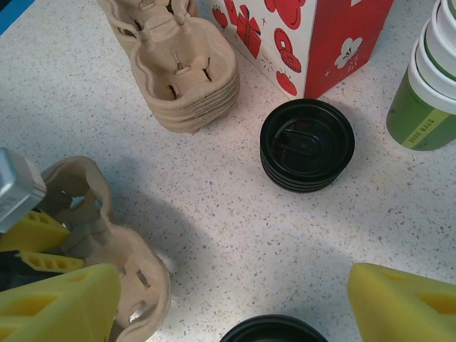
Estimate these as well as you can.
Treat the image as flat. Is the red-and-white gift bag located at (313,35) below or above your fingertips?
The red-and-white gift bag located at (313,35) appears above the fingertips in the image.
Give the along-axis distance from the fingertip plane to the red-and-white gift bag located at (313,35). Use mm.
Looks like 203 mm.
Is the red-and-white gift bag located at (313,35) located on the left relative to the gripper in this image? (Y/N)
N
